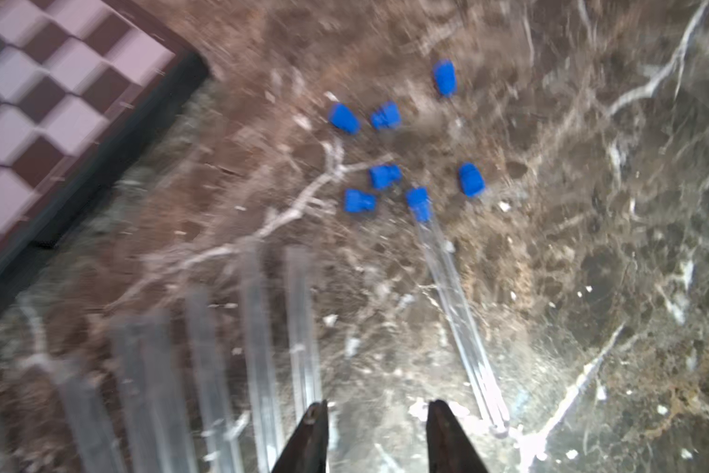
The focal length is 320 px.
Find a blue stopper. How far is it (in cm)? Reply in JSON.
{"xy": [344, 120], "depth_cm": 24.4}
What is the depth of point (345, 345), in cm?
21.7
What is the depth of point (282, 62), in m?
0.264
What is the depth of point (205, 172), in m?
0.243
